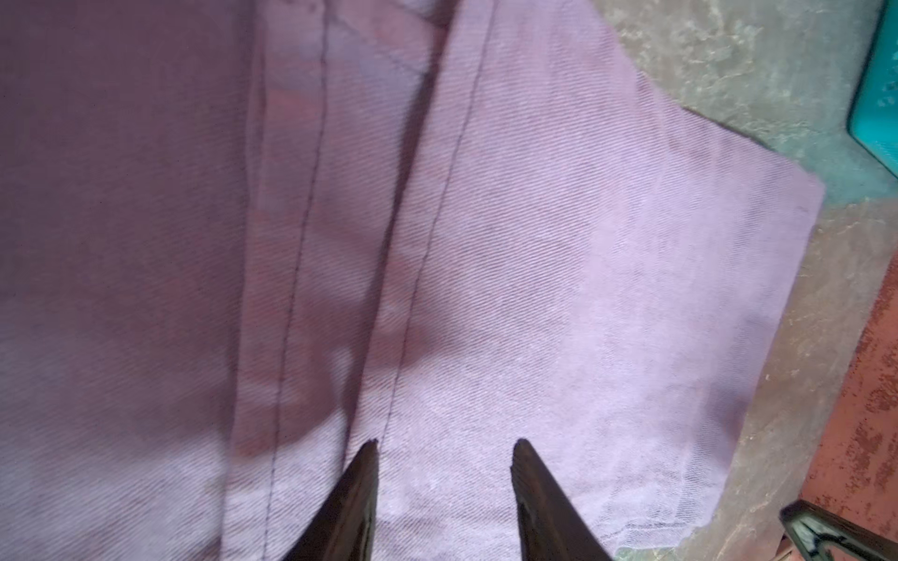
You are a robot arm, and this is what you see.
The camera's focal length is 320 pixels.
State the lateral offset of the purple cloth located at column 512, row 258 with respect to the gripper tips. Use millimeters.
From here, 27 millimeters right.
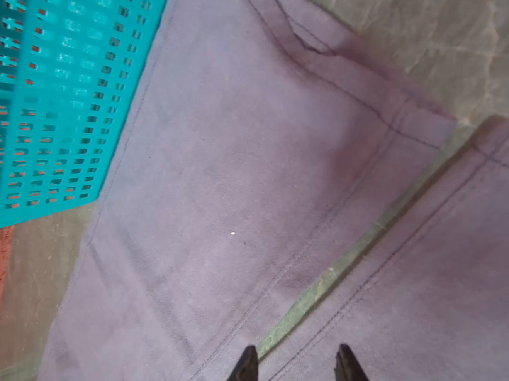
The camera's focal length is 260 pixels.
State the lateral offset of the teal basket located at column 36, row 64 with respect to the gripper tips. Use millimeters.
From here, 179 millimeters left.
